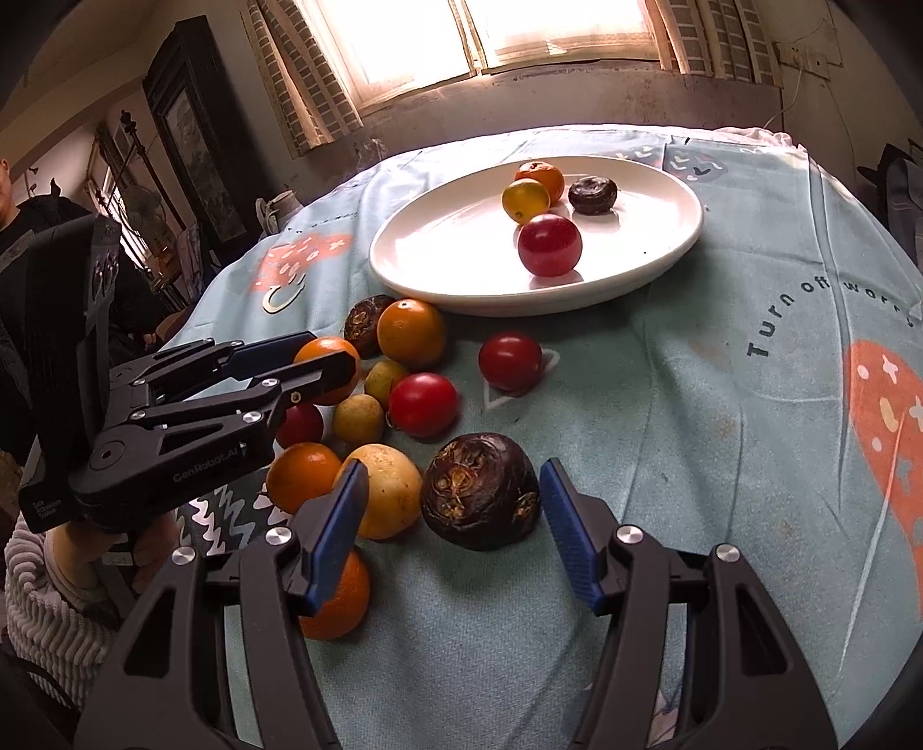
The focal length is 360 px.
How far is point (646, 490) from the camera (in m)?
0.114
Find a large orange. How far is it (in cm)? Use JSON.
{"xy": [341, 615], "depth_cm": 9.9}
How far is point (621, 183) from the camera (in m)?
0.260
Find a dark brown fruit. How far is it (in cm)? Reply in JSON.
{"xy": [479, 495], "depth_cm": 10.9}
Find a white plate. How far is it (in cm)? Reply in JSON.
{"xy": [447, 251], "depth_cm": 27.5}
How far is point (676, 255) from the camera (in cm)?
15.0
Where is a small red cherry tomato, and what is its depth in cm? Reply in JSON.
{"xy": [424, 399], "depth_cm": 15.5}
